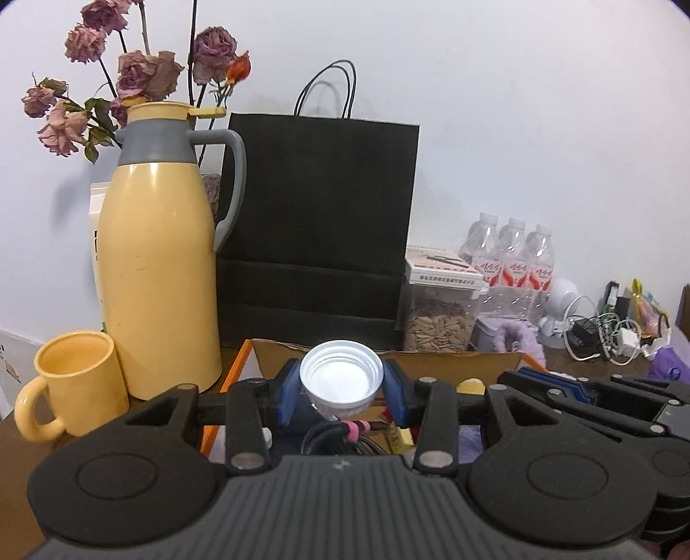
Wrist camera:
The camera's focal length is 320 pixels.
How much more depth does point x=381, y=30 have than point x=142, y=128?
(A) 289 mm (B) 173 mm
B
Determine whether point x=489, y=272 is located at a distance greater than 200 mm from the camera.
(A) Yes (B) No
A
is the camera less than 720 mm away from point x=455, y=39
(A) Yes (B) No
A
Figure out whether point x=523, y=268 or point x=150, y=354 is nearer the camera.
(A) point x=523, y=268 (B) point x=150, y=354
B
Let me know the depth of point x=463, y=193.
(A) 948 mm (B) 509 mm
B
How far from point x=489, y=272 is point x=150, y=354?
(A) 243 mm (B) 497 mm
B
